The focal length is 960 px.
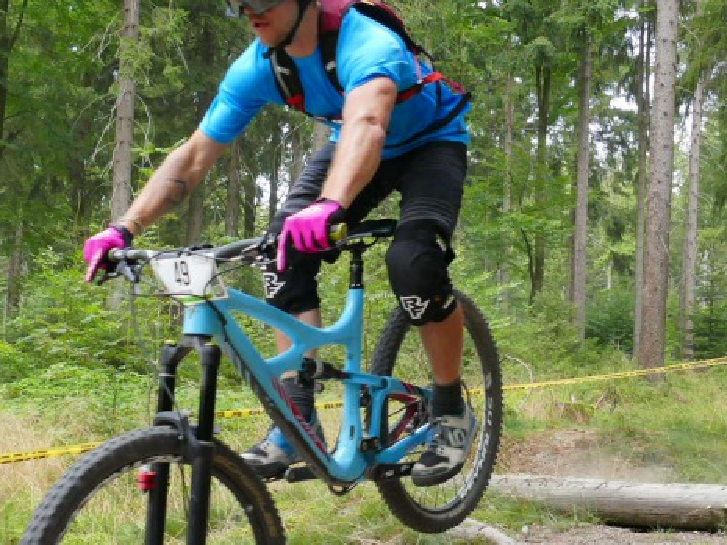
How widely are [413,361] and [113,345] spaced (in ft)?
29.8

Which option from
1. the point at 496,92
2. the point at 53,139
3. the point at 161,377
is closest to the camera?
the point at 161,377

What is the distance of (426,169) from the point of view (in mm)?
3910

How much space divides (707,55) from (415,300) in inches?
554

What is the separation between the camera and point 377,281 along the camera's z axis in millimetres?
11419

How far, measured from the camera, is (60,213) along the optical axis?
2585 cm

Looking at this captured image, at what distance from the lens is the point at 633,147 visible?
2873cm

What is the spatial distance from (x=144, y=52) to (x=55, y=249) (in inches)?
462

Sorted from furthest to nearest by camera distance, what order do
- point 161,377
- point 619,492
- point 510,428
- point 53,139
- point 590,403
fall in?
1. point 53,139
2. point 590,403
3. point 510,428
4. point 619,492
5. point 161,377

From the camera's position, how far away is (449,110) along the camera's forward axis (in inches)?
158

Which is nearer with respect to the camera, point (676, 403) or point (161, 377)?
point (161, 377)

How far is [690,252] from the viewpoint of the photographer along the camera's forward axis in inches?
985

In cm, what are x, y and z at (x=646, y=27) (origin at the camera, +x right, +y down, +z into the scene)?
(736, -627, 2562)

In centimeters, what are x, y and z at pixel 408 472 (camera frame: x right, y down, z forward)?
(19, 85, 402)

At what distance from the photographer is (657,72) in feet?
45.9

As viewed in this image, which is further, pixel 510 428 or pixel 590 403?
pixel 590 403

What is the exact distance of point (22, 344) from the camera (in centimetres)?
1378

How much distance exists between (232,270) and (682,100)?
23.2 metres

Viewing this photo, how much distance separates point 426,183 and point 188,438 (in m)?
1.46

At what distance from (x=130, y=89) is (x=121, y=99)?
0.73 ft

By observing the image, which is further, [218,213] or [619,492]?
[218,213]

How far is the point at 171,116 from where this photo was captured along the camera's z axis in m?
22.8

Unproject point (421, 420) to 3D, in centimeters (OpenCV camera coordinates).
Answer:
(26, 66, 418)
